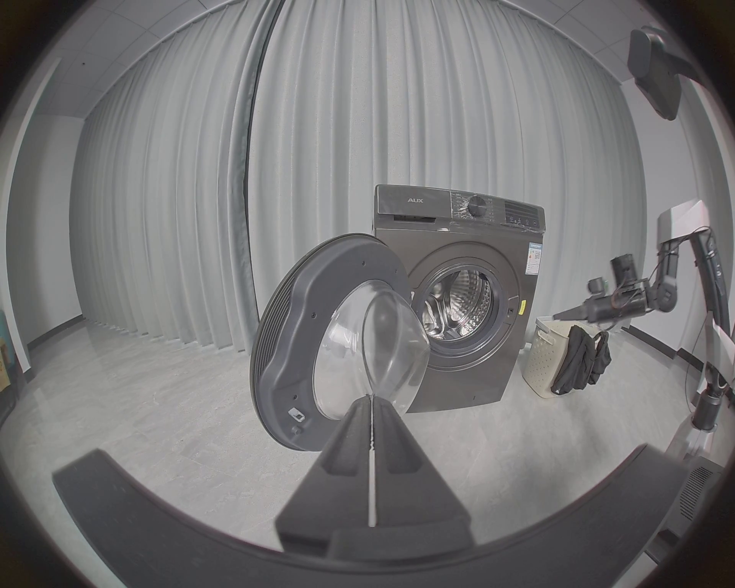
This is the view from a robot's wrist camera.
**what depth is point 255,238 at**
~92.4 centimetres

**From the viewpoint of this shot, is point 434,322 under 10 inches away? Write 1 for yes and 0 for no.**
0

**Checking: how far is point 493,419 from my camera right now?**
~67.1 centimetres

